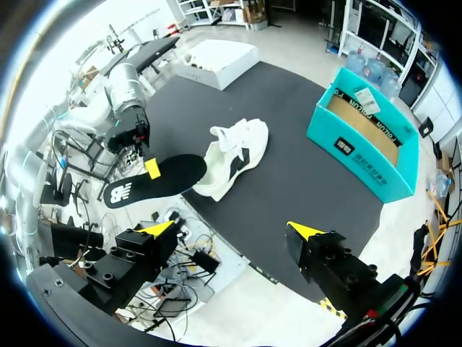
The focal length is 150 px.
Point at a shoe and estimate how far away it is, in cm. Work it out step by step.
Pixel: (238, 151)
Endpoints: (219, 200), (243, 119)
Size in the image = √((243 − 219)² + (200 − 119)²) = 84 px
True size ≈ 24.4 cm
Distance from the camera = focal length × true size / size in the image = 150 × 24.4 / 84 = 43.6 cm
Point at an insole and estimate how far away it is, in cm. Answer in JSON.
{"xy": [182, 171], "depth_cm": 33.6}
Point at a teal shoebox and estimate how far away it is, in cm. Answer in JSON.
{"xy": [358, 142], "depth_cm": 28.9}
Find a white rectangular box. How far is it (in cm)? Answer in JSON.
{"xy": [215, 63], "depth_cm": 54.6}
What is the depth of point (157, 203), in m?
1.35
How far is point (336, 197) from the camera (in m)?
0.38
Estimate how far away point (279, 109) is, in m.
0.52
